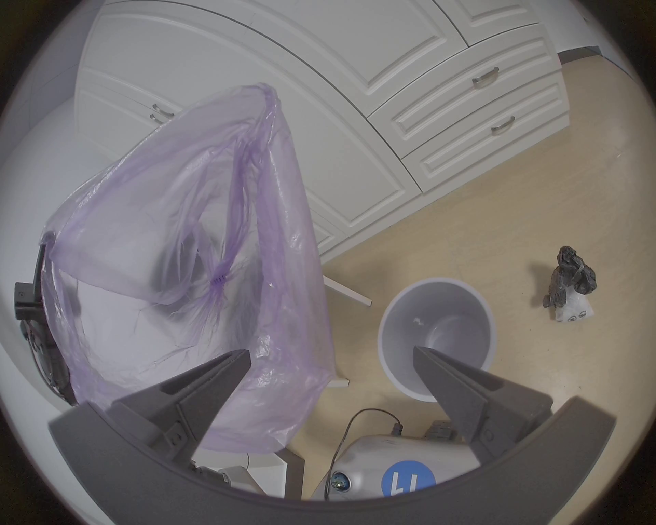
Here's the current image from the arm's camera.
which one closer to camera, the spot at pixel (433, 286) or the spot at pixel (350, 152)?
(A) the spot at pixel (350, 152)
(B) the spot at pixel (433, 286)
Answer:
(B)
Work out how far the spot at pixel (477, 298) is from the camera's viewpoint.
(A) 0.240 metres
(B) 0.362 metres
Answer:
(A)
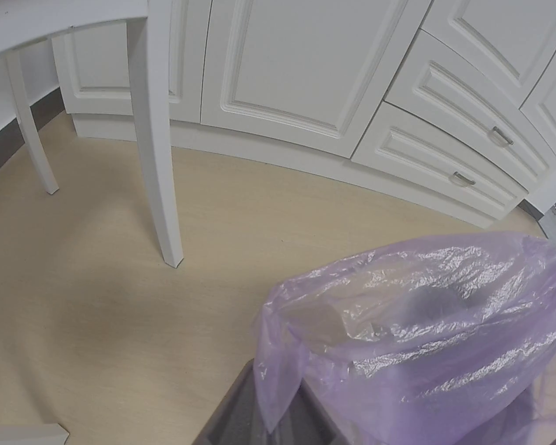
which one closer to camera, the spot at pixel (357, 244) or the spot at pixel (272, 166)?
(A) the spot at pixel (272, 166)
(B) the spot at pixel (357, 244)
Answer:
(B)
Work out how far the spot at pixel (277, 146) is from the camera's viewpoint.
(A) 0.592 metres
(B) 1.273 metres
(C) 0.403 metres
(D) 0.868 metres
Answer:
(A)
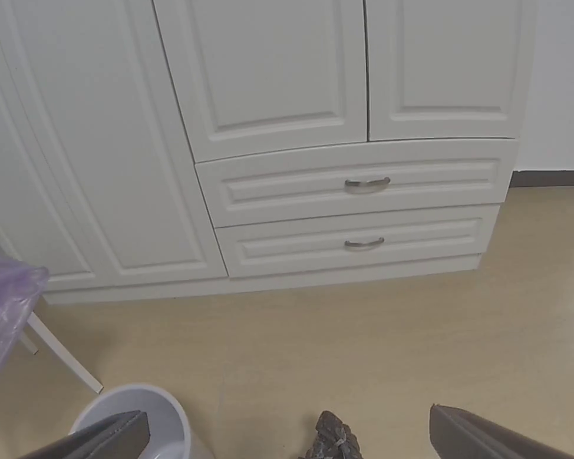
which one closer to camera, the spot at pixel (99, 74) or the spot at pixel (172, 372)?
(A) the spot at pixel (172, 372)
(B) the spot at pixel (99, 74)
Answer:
(B)
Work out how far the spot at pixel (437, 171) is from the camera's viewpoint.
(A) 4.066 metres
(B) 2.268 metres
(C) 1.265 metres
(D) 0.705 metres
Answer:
(D)
